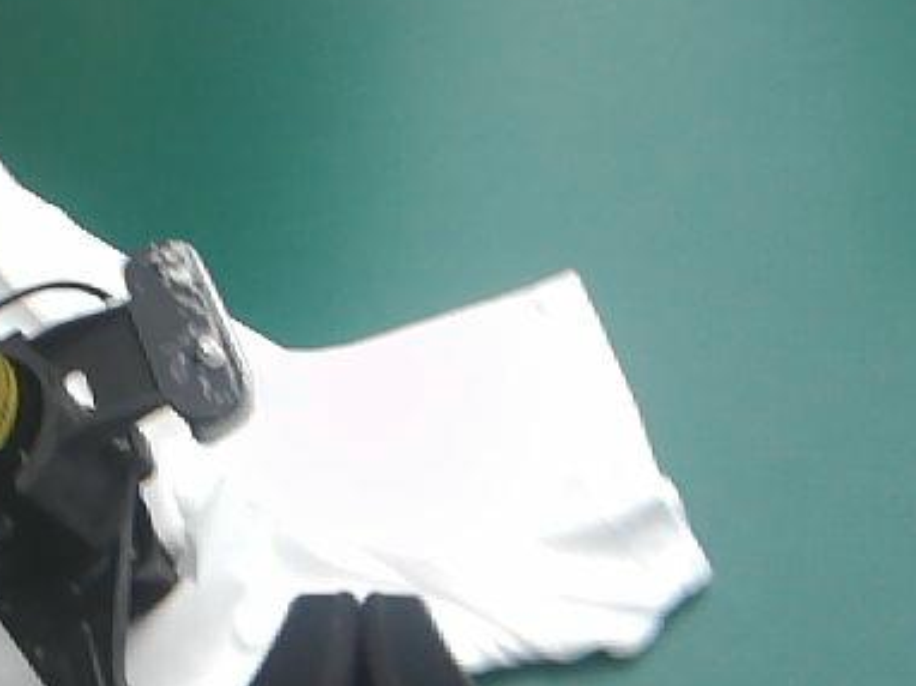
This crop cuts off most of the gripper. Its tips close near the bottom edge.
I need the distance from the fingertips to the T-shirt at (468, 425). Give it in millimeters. The gap is 393 millimetres.
